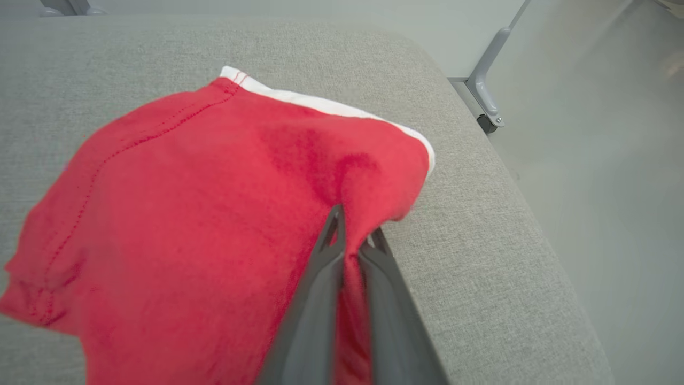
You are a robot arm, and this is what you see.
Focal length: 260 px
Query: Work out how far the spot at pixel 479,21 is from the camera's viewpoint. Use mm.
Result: 670 mm.
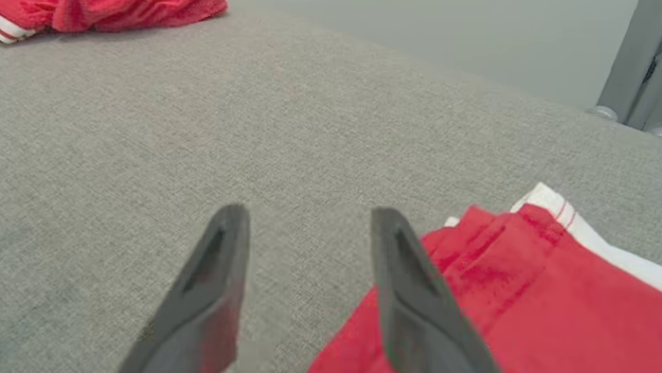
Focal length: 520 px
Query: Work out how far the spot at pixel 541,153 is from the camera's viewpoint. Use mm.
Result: 321 mm.
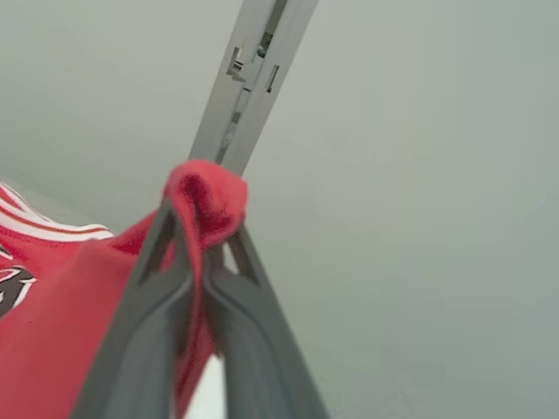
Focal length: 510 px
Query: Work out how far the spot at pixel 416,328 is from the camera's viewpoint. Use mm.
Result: 724 mm.
